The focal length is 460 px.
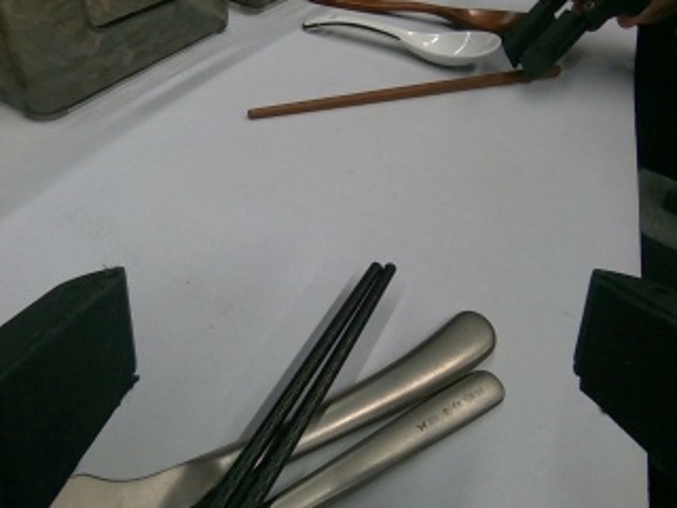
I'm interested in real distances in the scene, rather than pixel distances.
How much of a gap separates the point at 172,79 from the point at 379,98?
11.8cm

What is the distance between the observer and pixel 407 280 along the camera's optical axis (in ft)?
0.610

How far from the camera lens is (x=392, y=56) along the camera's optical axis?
32.0cm

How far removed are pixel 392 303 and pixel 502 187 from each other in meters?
0.107

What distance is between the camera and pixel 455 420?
14.6cm

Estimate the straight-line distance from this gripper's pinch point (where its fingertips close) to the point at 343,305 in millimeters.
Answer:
44

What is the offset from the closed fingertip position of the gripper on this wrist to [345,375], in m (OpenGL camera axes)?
(-0.001, -0.033, -0.038)

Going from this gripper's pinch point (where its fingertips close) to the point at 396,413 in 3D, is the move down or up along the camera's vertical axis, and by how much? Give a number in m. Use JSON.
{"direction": "down", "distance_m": 0.042}

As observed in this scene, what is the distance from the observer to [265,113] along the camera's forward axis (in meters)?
0.238

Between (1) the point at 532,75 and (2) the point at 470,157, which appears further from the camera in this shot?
(1) the point at 532,75

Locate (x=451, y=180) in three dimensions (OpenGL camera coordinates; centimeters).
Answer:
(5.7, 3.7, -23.7)

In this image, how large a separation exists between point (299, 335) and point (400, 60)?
0.233 meters

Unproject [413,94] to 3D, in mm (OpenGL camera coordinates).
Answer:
(46, 99, -286)

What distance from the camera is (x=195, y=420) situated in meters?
0.132

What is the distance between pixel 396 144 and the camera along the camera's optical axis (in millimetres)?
248

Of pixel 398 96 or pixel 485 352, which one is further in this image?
pixel 398 96

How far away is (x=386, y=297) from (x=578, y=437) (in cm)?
7.9

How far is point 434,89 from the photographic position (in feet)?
0.962

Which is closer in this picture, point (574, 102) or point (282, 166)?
point (282, 166)

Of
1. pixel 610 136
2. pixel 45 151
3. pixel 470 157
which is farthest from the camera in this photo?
pixel 610 136

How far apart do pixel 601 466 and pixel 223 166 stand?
0.603ft

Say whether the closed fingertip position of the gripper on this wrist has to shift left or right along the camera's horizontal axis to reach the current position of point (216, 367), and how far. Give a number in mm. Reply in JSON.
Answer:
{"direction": "left", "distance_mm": 42}

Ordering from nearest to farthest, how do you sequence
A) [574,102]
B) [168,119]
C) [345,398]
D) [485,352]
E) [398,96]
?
[345,398], [485,352], [168,119], [398,96], [574,102]

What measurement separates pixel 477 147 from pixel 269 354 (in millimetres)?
178

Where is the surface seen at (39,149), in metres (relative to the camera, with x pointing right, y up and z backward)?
(-0.128, 0.045, -0.189)

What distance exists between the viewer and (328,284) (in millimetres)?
176

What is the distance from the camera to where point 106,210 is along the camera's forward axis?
17.6 cm
